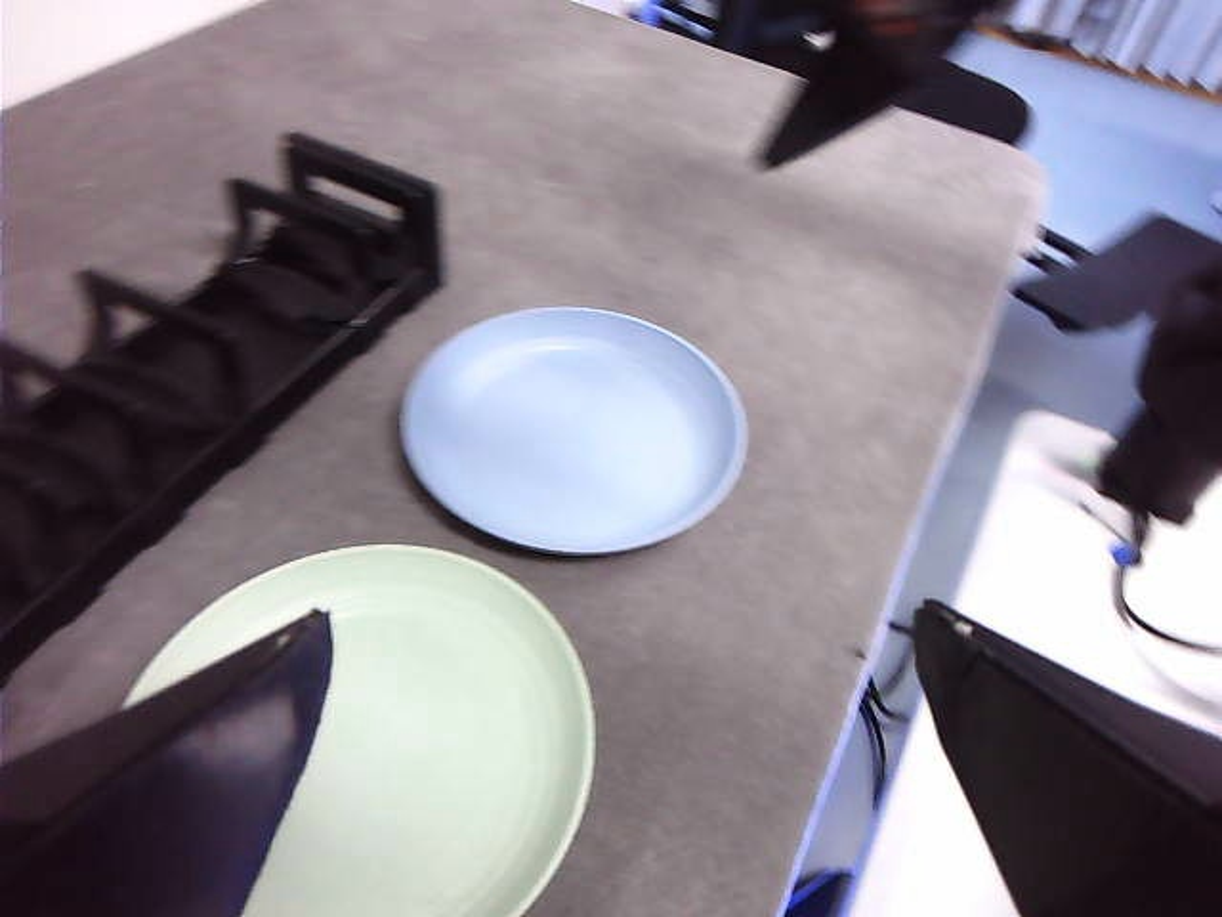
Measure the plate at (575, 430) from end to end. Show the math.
True size: about 20.3 cm
Edge pixels: (401, 430), (745, 430)
Apparent size = 745 - 401 = 344 px
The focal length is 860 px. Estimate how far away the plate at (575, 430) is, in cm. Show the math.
Depth = focal length * true size / apparent size = 860 * 20.3 / 344 = 50.8 cm
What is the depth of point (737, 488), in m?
0.520
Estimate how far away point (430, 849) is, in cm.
36.6
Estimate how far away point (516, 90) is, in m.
0.816
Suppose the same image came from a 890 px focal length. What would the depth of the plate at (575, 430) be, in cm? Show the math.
Depth = focal length * true size / apparent size = 890 * 20.3 / 344 = 52.5 cm
